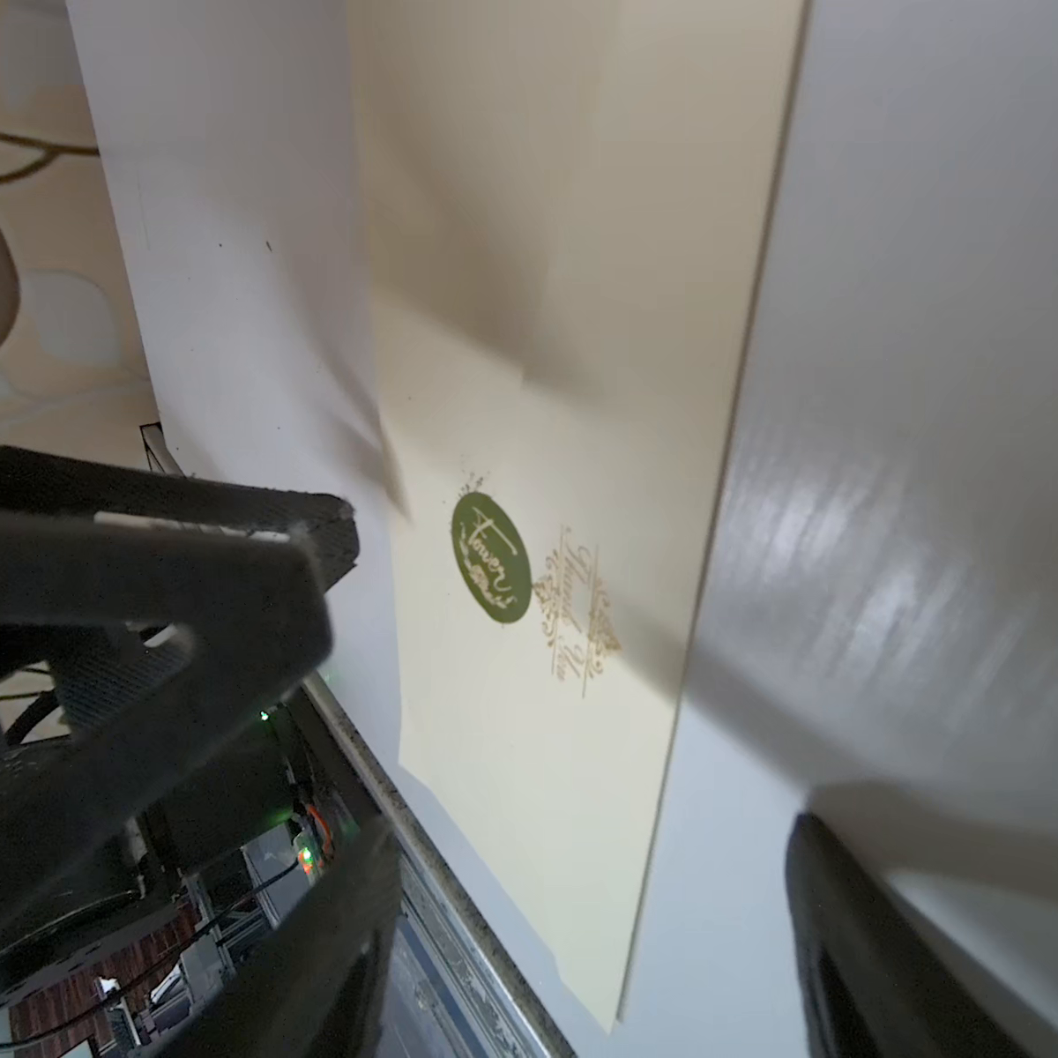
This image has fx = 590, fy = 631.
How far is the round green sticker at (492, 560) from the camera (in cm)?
13.4
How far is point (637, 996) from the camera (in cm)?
14.7
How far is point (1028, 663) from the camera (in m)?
0.068
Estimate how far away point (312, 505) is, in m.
0.178
